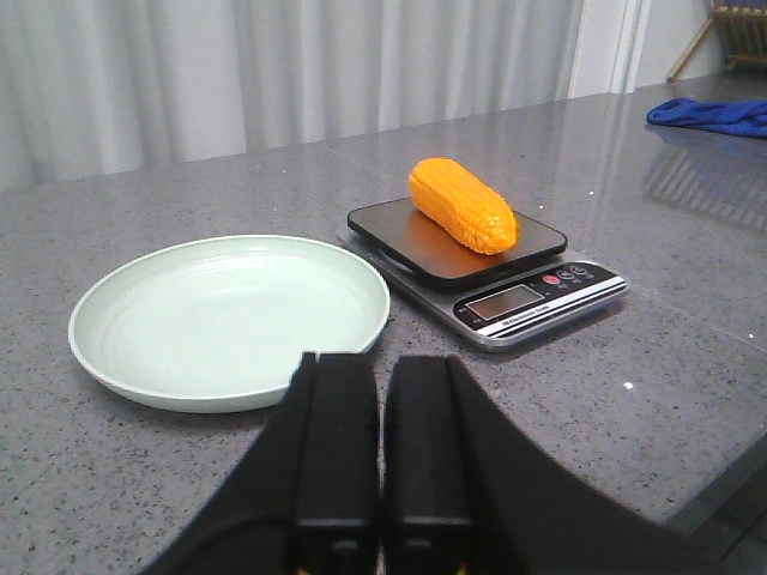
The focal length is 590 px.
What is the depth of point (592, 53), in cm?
109.3
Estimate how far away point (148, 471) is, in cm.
28.9
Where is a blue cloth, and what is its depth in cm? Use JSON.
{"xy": [736, 119], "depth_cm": 89.3}
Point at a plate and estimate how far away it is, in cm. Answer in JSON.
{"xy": [204, 326], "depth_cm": 39.2}
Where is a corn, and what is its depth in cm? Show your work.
Location: (472, 212)
Opposite edges: (445, 229), (484, 182)
Apparent size = sqrt((484 - 445)^2 + (229 - 182)^2) = 61 px
Real size ≈ 4.7 cm
Distance from the camera = focal length * real size / apparent size = 590 * 4.7 / 61 = 45.5 cm
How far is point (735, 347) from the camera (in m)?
0.386
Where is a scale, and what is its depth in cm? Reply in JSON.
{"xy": [505, 298], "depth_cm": 40.0}
